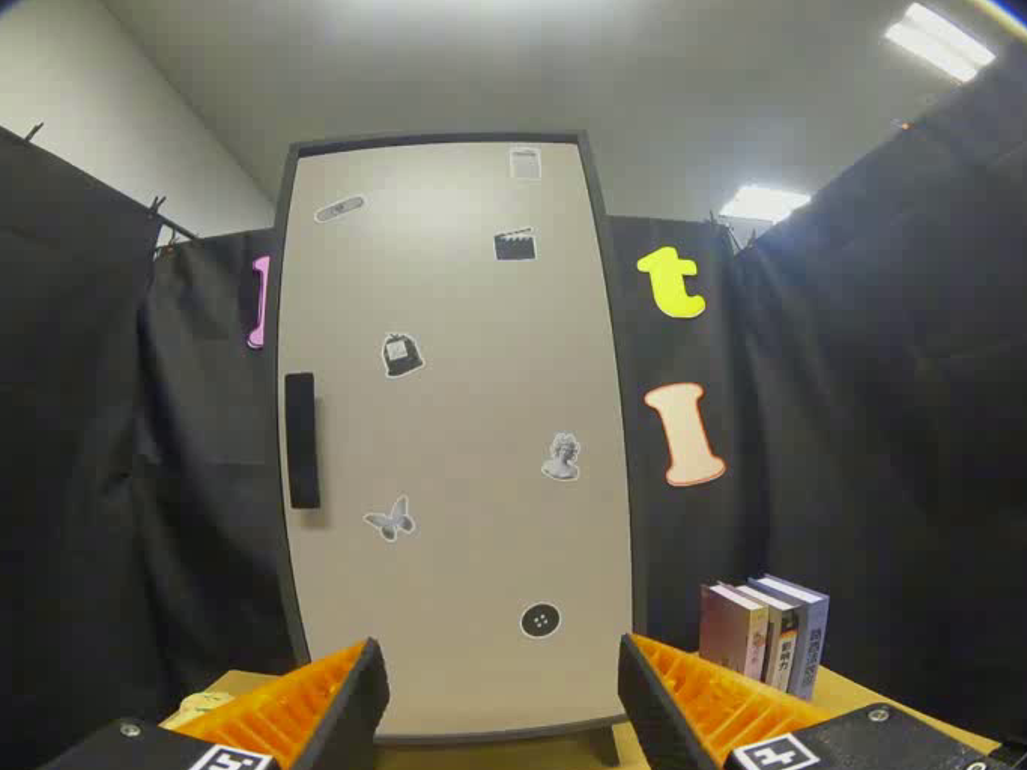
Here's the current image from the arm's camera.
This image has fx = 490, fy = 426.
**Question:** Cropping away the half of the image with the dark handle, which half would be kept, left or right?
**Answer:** right

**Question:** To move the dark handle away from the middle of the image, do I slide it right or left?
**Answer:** left

